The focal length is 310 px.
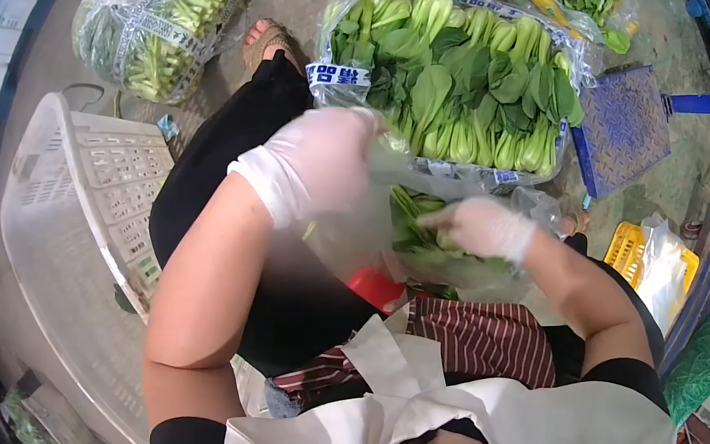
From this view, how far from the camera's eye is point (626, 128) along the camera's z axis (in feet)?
1.779

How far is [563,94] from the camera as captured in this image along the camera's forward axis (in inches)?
17.67

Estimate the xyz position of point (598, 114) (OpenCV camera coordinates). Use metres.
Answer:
(0.585, -0.266, 0.538)

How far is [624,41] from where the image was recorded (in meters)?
0.407

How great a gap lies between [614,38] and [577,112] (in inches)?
10.76

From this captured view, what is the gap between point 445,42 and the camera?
449mm

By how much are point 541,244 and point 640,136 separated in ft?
2.159

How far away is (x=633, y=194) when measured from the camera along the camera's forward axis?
0.668 m

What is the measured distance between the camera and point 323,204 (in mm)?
218

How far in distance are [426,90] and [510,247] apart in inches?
12.01

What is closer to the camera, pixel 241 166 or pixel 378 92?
pixel 241 166

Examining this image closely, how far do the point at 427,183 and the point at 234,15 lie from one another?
0.586 meters

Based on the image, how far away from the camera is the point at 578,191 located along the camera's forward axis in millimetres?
672

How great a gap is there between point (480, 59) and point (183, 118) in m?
0.668

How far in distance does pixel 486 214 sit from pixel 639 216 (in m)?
0.859

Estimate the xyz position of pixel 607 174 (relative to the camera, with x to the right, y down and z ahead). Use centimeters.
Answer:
(64.3, -12.0, 58.3)

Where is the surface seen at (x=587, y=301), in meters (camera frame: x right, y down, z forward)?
(0.276, 0.103, 0.283)

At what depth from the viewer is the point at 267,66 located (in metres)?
0.488

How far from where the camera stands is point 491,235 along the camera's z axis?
344 mm
